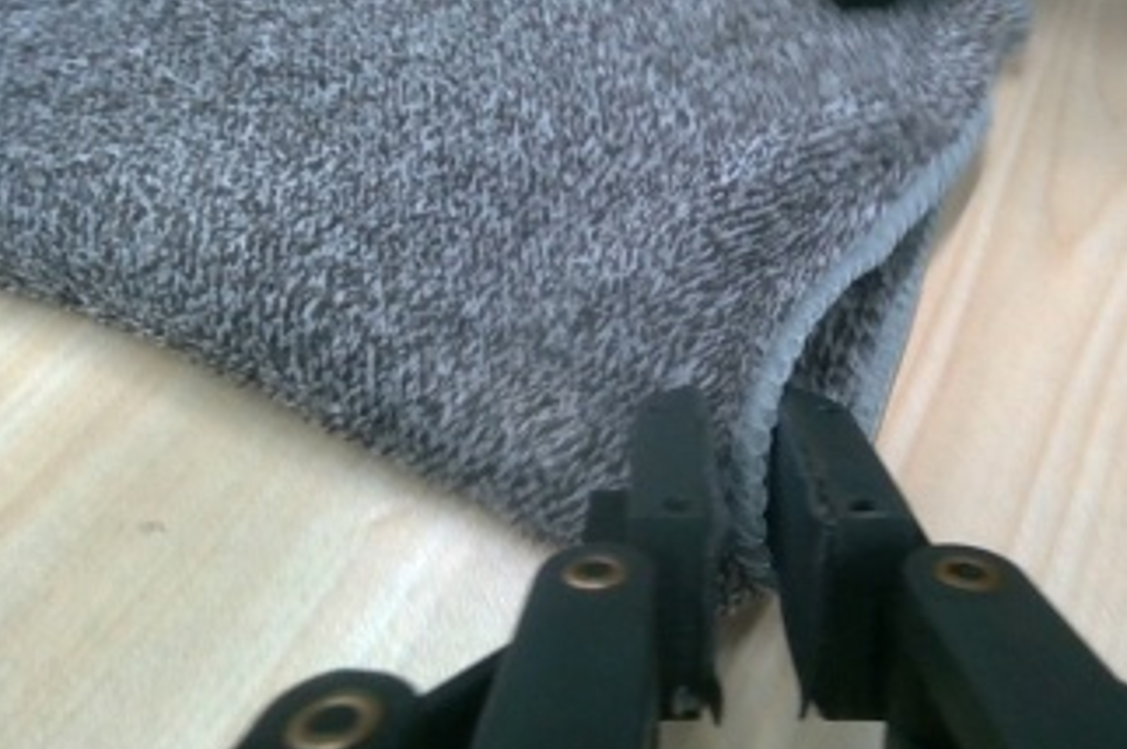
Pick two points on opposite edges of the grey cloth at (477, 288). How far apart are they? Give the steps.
True span ~ 13.8 cm
Edges: (12, 288), (915, 288)
Span in the image = 915 - 12 = 903 px
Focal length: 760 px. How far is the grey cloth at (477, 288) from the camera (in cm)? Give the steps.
Distance = focal length * true span / span in the image = 760 * 13.8 / 903 = 11.6 cm
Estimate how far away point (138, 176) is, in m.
0.111
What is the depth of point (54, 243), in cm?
10.5
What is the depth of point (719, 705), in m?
0.093
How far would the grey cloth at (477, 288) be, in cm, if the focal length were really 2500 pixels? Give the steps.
Distance = focal length * true span / span in the image = 2500 * 13.8 / 903 = 38.2 cm
